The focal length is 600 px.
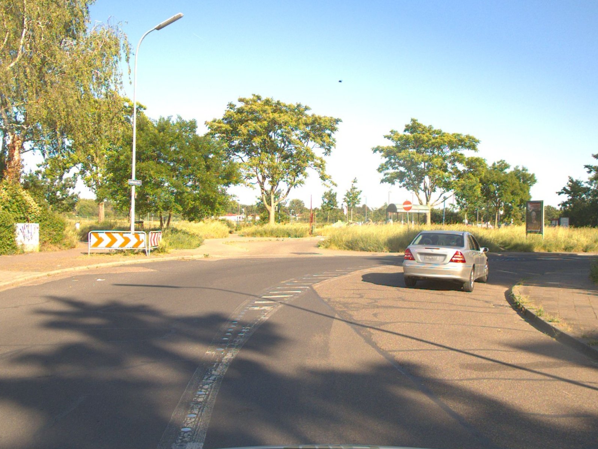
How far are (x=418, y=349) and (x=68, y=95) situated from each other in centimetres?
1988

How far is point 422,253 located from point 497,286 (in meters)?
3.30

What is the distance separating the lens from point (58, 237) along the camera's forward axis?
83.3ft

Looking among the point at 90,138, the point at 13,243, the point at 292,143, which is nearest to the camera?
the point at 13,243

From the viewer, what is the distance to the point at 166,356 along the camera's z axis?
6.85m

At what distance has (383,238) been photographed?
112 feet

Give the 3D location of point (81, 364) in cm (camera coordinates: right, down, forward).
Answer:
(-234, 143, 650)

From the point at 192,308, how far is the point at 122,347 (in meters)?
3.16

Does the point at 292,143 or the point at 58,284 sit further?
the point at 292,143

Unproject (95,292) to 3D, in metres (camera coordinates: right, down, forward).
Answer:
(-4.31, 1.38, 12.83)

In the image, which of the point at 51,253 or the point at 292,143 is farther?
the point at 292,143

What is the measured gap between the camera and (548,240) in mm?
36747

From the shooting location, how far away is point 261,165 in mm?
49942

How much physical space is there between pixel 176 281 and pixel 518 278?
10516 mm

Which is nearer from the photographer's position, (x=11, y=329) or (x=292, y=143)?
(x=11, y=329)

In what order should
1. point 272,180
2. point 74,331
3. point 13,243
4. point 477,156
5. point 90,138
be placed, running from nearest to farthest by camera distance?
point 74,331
point 13,243
point 90,138
point 272,180
point 477,156

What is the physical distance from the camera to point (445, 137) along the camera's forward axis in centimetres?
6127

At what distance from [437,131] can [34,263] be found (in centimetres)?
5198

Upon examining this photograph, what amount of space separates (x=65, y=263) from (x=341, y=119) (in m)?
35.8

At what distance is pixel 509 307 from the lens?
12.3 metres

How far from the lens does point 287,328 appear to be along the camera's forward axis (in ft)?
28.8

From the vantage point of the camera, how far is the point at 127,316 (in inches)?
384

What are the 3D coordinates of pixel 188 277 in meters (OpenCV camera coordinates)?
(-2.90, 1.32, 15.80)
